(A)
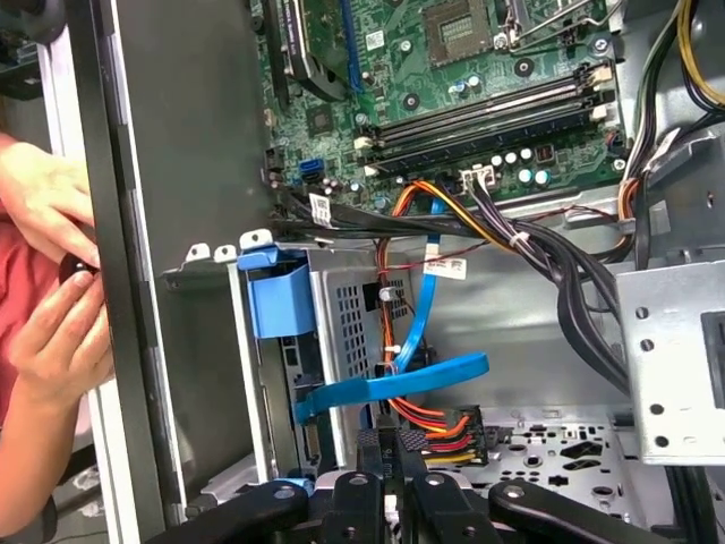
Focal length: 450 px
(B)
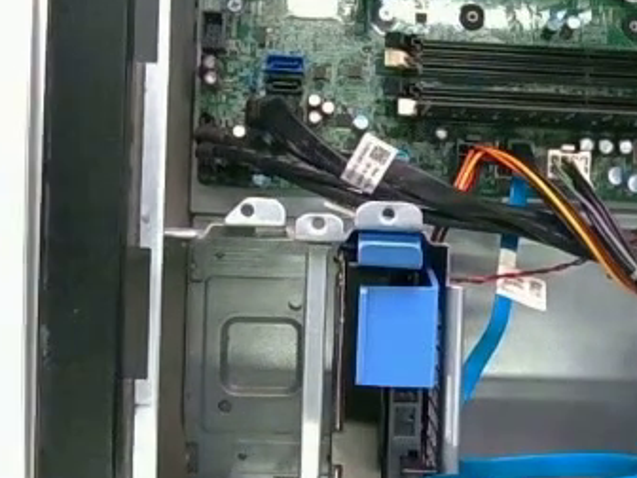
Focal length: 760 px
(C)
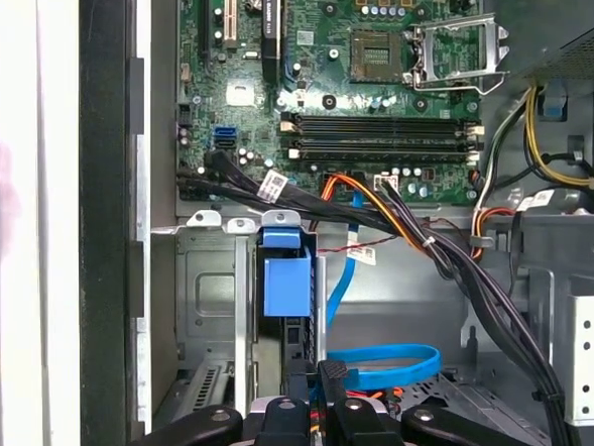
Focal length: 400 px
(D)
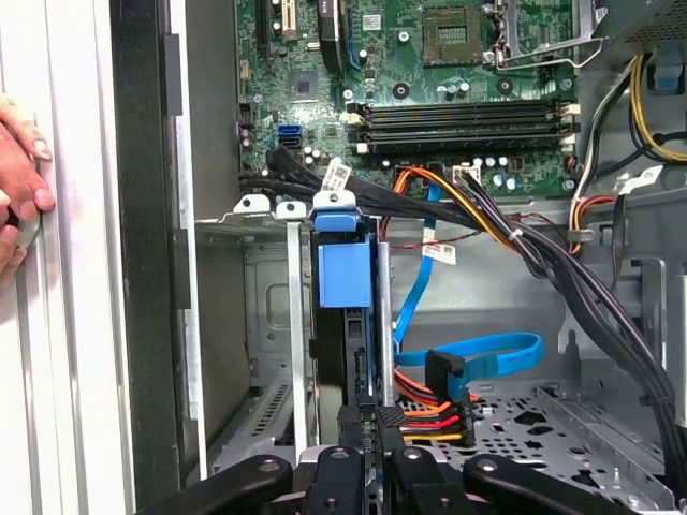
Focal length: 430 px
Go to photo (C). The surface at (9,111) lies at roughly 0.32 m from the camera.
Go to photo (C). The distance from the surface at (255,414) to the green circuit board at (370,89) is 0.28 m.
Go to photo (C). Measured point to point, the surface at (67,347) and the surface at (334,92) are 0.31 m apart.
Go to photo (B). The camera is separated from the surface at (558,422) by 0.35 m.
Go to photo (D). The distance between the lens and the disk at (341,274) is 0.18 m.
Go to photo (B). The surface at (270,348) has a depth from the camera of 0.35 m.
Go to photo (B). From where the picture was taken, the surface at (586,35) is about 0.33 m away.
